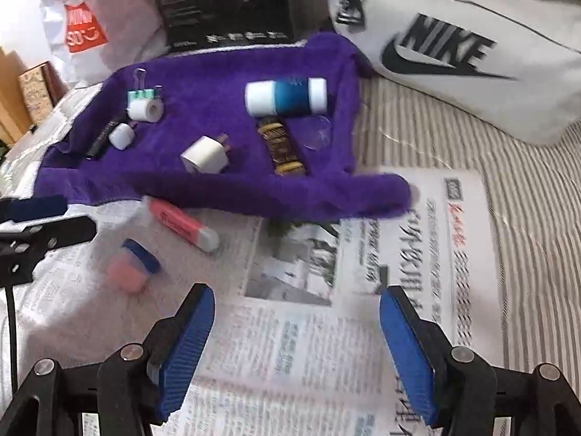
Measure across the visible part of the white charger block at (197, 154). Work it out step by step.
True span ≈ 3.9 cm
Opposite edges: (181, 154), (227, 154)
Apparent span = 227 − 181 = 46 px
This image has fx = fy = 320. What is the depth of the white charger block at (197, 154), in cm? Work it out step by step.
Depth = focal length × true span / apparent span = 320 × 3.9 / 46 = 27.1 cm
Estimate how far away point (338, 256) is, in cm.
21.9
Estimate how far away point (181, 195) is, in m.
0.245
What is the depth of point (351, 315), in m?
0.193
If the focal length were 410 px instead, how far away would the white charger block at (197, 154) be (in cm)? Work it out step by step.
Depth = focal length × true span / apparent span = 410 × 3.9 / 46 = 34.8 cm
